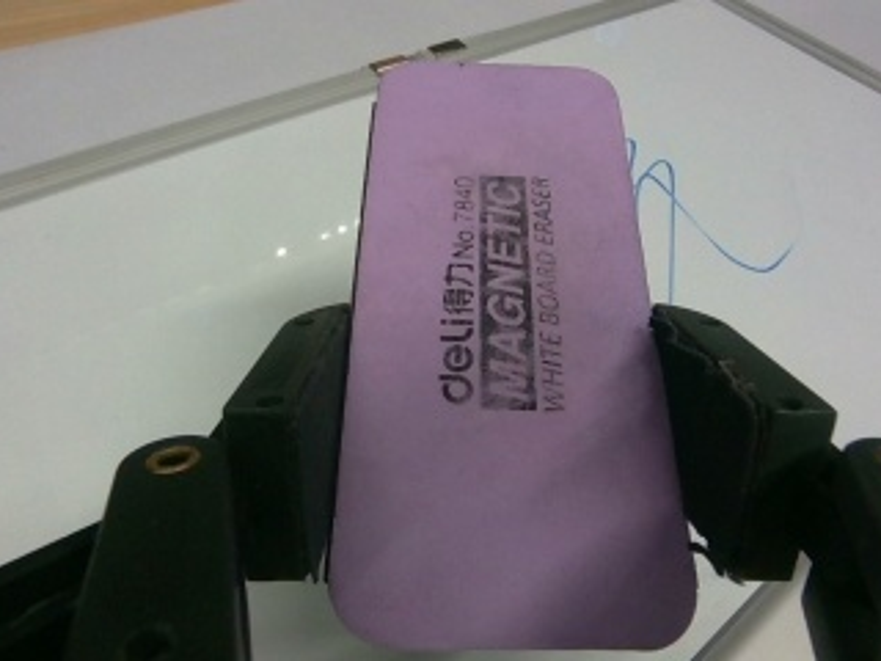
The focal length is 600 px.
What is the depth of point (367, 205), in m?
0.11
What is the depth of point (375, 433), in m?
0.09
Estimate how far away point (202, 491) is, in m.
0.06
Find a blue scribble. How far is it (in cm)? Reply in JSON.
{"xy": [659, 174], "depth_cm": 25.2}
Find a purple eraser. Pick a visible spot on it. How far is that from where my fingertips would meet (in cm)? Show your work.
Where the fingertips would meet: at (494, 370), depth ≈ 11.4 cm
Purple eraser: at (510, 549), depth ≈ 8.2 cm
Ahead = object depth - fingertip depth = 8.2 - 11.4 = -3.2 cm
Right of the fingertips ≈ 0.0 cm
Down from the fingertips ≈ 2.3 cm
Straight-line distance = sqrt(ahead^2 + right^2 + down^2) = sqrt((-3.2)^2 + 0.0^2 + 2.3^2) = 3.9 cm
